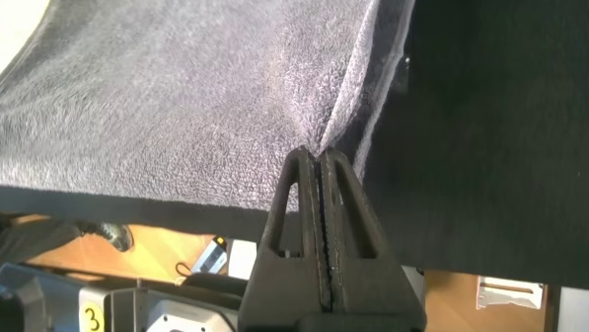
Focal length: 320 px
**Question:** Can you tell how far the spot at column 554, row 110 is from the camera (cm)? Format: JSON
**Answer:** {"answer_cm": 23.9}

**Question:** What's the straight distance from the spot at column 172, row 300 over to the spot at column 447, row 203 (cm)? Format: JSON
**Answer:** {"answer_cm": 36.3}

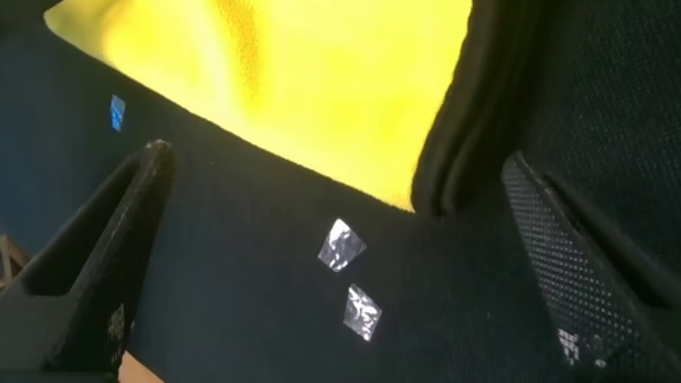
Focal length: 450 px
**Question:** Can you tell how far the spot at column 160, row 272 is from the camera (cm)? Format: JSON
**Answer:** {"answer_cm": 33.7}

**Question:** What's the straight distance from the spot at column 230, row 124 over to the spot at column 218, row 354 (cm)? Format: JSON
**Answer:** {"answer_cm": 17.7}

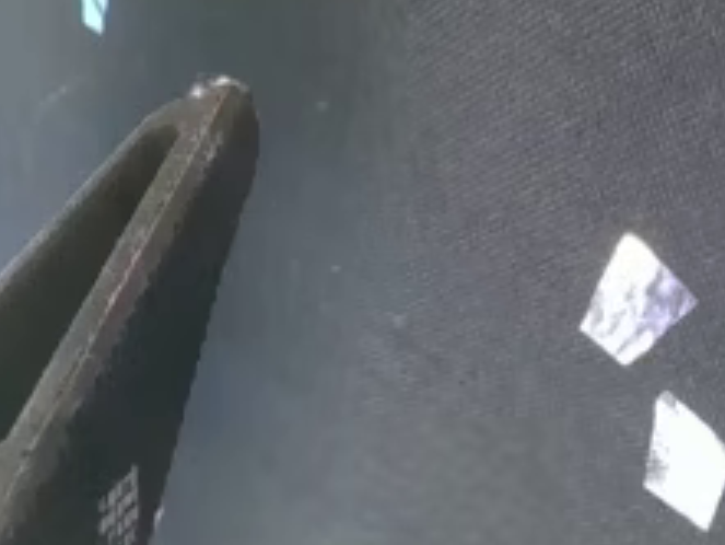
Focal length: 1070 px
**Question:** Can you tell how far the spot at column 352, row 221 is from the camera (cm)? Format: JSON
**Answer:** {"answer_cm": 28.3}

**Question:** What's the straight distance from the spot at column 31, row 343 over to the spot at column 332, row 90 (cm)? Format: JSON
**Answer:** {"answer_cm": 18.1}

